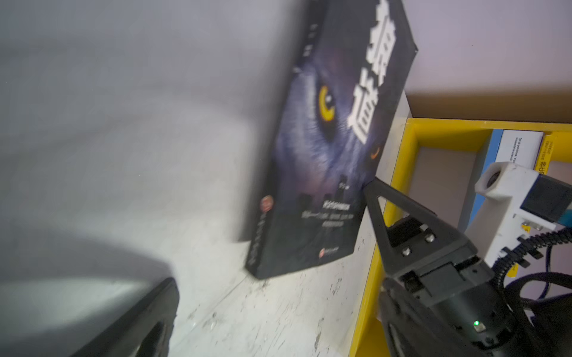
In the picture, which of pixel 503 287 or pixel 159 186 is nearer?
pixel 159 186

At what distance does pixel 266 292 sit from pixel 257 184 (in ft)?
0.29

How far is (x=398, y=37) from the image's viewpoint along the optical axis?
0.578 ft

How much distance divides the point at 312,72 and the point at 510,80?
43.4 centimetres

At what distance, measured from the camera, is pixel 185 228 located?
9.8cm

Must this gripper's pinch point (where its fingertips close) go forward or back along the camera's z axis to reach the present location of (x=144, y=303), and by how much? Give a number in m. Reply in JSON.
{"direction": "back", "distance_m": 0.018}

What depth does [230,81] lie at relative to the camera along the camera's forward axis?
99 millimetres

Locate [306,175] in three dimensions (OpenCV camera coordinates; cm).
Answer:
(1.6, 0.0, 12.3)

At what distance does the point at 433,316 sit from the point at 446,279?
0.12 meters

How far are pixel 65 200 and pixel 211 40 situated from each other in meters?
0.08

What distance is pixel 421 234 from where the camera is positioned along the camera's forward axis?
173 mm

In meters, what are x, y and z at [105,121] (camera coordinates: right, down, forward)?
(-0.060, -0.017, 0.069)

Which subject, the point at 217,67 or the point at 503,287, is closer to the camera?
the point at 217,67

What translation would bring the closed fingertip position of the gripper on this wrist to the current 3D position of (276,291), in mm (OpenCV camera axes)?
(-3, 42, 77)

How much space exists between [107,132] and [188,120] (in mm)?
29

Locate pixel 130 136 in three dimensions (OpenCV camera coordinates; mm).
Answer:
(-56, -13, 75)

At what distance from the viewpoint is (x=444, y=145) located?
19.88 inches

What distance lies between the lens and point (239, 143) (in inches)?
4.37

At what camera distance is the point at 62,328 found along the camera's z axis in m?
0.07

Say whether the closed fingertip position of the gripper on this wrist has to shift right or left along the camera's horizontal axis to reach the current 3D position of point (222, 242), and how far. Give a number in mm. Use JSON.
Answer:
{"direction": "left", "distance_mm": 33}

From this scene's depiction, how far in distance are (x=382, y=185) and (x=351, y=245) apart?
0.243 feet

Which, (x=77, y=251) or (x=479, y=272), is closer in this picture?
(x=77, y=251)

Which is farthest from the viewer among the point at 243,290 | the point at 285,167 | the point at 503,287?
the point at 503,287

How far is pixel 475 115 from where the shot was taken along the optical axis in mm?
471

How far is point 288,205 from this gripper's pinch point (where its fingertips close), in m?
0.04

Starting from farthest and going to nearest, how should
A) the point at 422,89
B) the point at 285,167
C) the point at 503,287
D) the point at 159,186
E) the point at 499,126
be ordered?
the point at 422,89 > the point at 499,126 > the point at 503,287 > the point at 285,167 > the point at 159,186

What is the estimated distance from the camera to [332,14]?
108 millimetres
